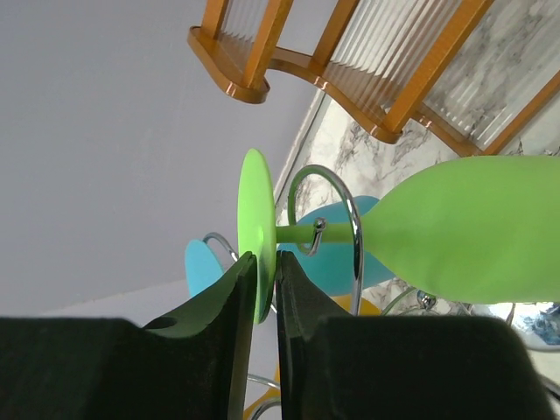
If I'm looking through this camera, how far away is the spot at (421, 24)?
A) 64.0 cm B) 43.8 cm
B)
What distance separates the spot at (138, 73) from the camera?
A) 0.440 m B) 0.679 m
A)
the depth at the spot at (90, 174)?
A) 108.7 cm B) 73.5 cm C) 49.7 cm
C)
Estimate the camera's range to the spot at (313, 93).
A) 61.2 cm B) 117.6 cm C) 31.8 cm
A)
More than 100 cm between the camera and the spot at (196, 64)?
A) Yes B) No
B)
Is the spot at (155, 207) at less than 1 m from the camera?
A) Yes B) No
A)
